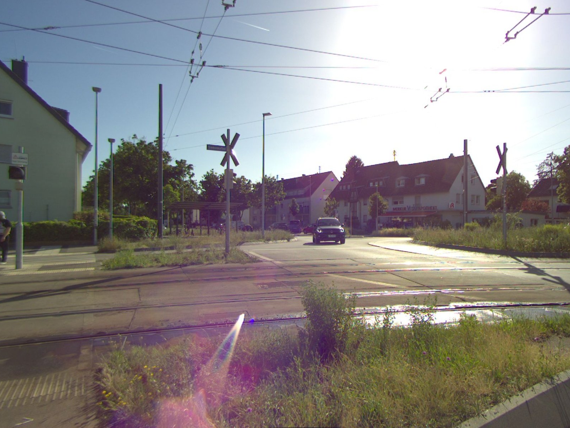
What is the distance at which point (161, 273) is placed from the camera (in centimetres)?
929

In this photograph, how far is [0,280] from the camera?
8.71 m

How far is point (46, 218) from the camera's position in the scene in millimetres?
20078

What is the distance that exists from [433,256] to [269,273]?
6.77 metres

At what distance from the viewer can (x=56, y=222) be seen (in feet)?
66.1

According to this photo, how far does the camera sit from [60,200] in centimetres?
2509

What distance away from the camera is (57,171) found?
25045 mm

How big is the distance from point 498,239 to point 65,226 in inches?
874

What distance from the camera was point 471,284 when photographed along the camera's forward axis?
765 centimetres

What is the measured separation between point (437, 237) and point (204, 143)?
12.0 m

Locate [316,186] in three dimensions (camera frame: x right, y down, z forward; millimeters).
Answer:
(6897, -5566, 74219)

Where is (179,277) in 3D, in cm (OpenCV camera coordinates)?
(-259, 150, 885)

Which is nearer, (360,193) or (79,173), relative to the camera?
(79,173)

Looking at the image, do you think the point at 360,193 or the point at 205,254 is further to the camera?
the point at 360,193

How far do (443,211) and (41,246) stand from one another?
44434 millimetres

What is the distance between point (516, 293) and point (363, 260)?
5.42m

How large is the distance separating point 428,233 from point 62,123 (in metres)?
24.9

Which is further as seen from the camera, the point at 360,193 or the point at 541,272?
the point at 360,193

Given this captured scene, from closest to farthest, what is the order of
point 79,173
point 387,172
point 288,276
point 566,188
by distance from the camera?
point 288,276 < point 79,173 < point 566,188 < point 387,172

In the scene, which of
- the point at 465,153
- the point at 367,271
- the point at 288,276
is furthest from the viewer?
the point at 465,153

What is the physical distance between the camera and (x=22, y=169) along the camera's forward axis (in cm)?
2392

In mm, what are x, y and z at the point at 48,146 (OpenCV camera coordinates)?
(-15896, -4361, 24786)

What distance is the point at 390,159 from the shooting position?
2419 inches
